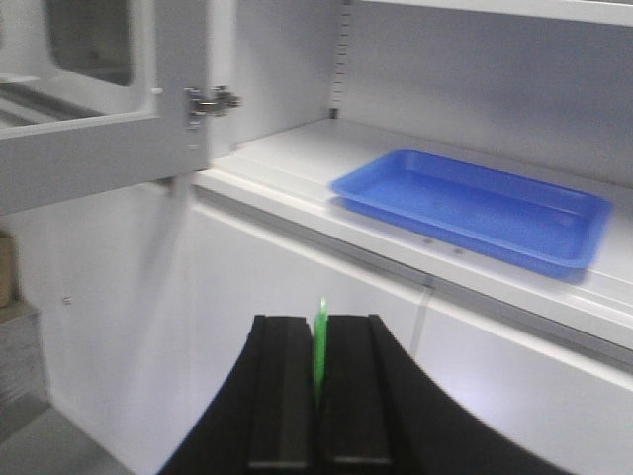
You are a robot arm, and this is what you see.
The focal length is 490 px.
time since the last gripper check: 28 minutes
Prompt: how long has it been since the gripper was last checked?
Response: 28 minutes

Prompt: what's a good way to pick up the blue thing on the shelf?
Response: grip it by its raised rim and keep it level as you lift it off the shelf.

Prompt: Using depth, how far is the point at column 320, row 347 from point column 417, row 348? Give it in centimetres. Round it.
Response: 55 centimeters.

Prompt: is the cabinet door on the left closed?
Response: no, it's swung open.

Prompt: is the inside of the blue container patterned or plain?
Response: plain, solid blue

